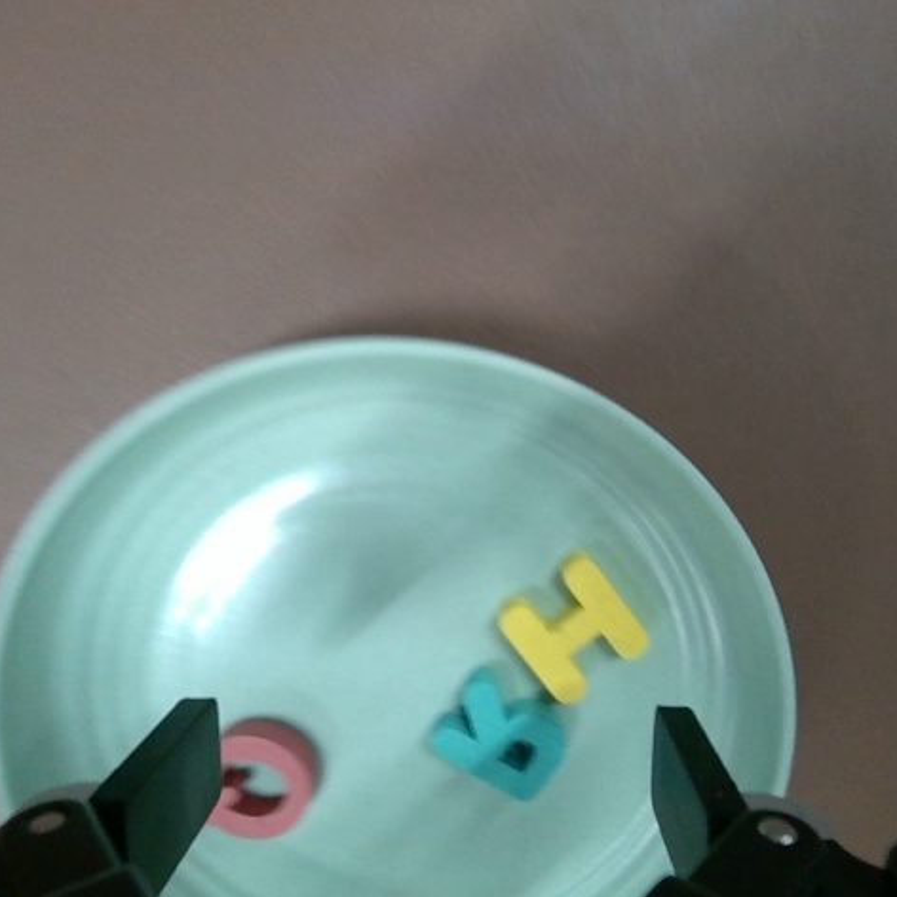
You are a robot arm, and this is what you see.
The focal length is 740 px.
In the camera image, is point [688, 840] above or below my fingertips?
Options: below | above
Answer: below
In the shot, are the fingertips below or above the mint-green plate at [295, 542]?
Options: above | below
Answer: below
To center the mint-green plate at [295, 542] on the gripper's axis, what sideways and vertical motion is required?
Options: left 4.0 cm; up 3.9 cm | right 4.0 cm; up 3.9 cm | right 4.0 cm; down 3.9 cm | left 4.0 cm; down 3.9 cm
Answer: left 4.0 cm; up 3.9 cm
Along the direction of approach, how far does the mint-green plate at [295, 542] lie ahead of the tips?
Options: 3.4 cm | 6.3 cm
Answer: 3.4 cm
